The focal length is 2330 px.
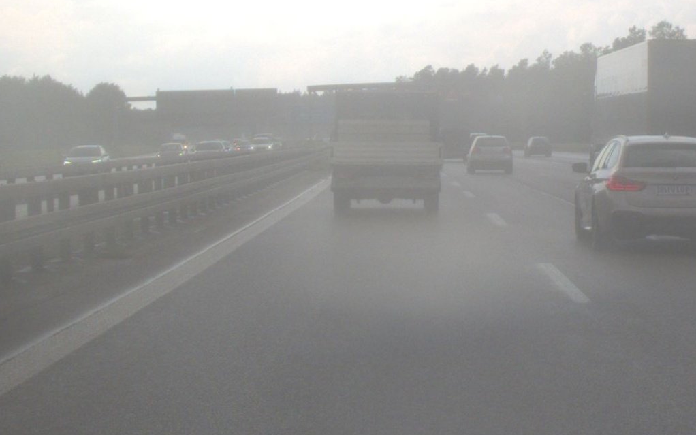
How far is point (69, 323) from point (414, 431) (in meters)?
6.73

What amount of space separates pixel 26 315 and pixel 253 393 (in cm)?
624

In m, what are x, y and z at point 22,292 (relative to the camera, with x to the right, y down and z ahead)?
(-3.06, 0.70, 22.06)

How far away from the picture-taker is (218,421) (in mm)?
12355

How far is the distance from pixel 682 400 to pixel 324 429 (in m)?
2.30

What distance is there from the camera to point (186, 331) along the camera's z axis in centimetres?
1791

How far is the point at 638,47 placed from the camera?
60.5 meters

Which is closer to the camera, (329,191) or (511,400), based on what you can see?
(511,400)

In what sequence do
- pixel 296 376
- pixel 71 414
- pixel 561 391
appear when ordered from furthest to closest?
1. pixel 296 376
2. pixel 561 391
3. pixel 71 414

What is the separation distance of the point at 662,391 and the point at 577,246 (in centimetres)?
1379

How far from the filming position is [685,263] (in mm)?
27317

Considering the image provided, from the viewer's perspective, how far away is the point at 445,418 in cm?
1250

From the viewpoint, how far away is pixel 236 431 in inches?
468

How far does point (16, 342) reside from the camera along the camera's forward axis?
16990mm

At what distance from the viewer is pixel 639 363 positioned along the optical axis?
15338mm

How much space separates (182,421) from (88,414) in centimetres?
66

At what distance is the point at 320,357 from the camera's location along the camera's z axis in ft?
52.0

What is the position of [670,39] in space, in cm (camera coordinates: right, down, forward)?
(838, -460, 6026)

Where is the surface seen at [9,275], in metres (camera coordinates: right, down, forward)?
(-3.55, 0.60, 24.65)

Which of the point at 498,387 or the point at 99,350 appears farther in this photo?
the point at 99,350

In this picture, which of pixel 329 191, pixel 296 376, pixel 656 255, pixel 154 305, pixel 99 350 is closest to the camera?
pixel 296 376

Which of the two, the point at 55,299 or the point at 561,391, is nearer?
the point at 561,391

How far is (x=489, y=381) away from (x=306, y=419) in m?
2.42
